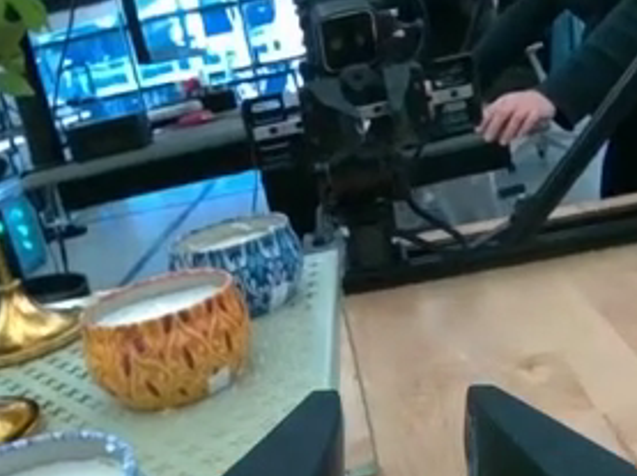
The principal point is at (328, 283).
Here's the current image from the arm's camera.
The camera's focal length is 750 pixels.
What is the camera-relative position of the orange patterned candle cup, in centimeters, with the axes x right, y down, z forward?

(-5.5, 2.1, 25.3)

